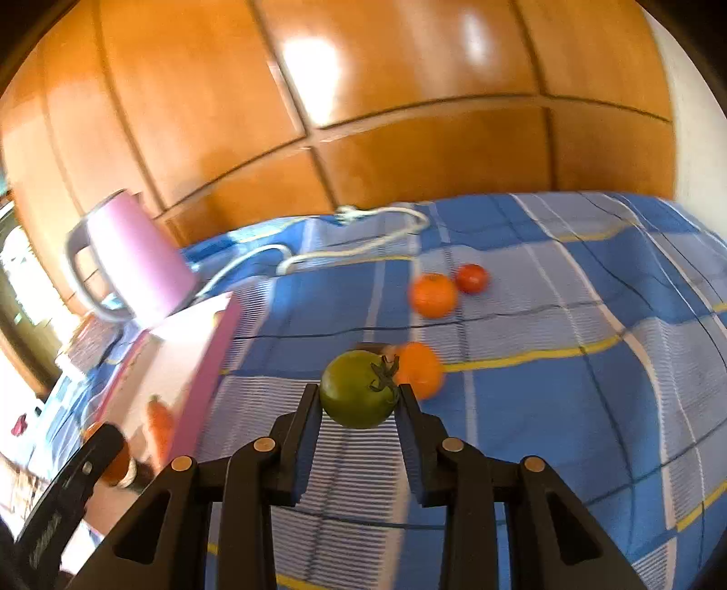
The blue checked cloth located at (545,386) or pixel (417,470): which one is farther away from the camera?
the blue checked cloth located at (545,386)

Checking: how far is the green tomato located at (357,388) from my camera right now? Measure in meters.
roughly 0.104 m

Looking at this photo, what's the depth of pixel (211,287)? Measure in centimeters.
roughly 42.8 cm

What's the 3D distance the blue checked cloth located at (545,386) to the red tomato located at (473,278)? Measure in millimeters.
roughly 113 mm

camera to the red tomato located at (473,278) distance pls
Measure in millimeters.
roughly 227 mm

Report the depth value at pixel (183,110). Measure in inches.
roughly 13.3 in

